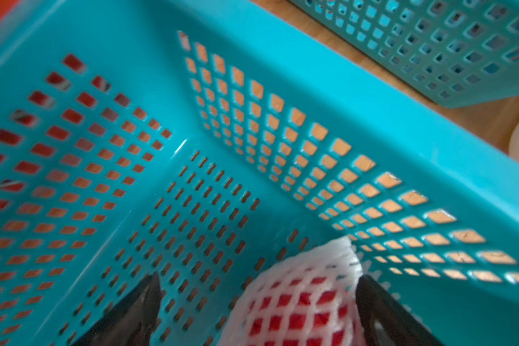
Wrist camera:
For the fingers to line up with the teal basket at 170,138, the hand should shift 7.0 cm to the left.
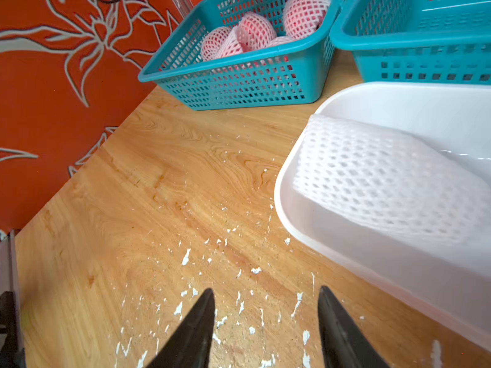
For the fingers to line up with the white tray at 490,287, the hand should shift 16.1 cm to the right.
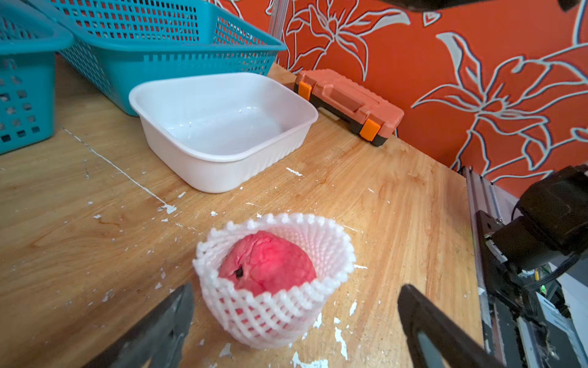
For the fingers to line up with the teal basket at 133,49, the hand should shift 17.5 cm to the left.
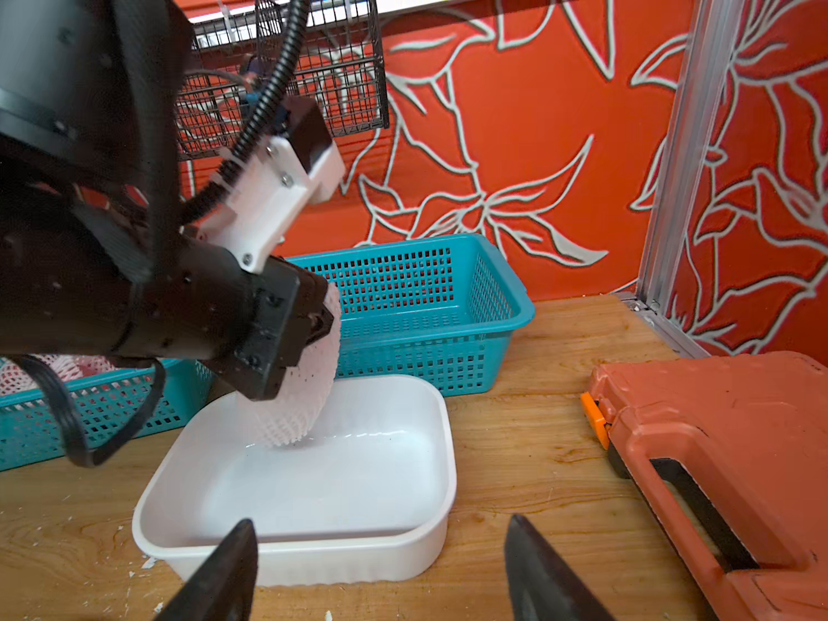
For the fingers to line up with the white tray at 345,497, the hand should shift 3.7 cm to the left.
